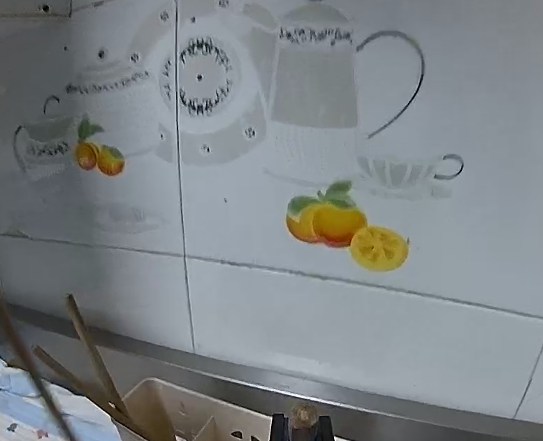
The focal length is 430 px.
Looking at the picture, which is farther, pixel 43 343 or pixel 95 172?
pixel 43 343

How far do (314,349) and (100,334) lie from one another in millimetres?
256

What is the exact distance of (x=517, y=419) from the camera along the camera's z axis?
0.323 meters

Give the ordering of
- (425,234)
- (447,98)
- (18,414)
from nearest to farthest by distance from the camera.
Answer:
(447,98) → (425,234) → (18,414)

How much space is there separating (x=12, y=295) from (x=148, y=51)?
400 mm

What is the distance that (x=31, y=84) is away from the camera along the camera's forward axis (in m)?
0.406

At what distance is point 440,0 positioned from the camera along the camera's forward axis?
26.1cm

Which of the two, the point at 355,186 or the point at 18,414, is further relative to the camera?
the point at 18,414

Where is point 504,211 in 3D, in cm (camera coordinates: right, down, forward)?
(17.1, -1.4, 28.6)

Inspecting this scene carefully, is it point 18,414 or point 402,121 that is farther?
point 18,414

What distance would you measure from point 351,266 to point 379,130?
0.370 feet

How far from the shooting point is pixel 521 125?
0.265 m

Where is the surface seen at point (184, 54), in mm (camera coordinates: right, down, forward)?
(-72, -143, 340)

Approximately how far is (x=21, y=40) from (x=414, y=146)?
1.371 ft

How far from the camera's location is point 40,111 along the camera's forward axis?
0.411 metres

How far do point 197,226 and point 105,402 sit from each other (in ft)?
0.563

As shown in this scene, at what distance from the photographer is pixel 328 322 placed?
1.205 ft

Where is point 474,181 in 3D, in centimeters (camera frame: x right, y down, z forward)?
(14.6, -3.4, 28.9)

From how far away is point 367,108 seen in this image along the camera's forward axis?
0.996 feet

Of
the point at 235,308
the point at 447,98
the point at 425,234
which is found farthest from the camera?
the point at 235,308

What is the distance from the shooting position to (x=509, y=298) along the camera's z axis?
30.1 cm

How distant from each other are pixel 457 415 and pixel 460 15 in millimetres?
336

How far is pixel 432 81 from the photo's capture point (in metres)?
0.281
